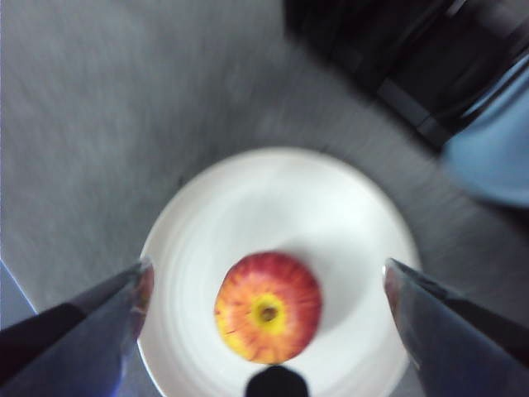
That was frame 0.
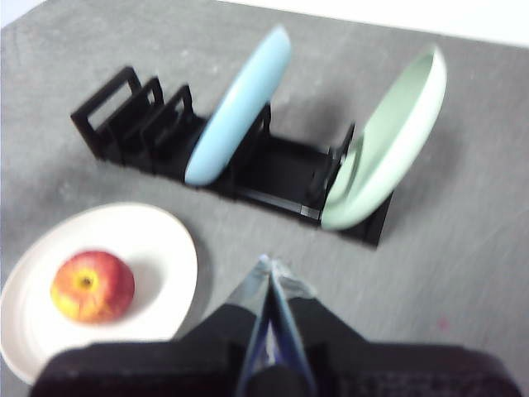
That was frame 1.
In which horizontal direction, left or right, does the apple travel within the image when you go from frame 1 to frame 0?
Right.
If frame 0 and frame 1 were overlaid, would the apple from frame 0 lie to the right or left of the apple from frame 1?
Right.
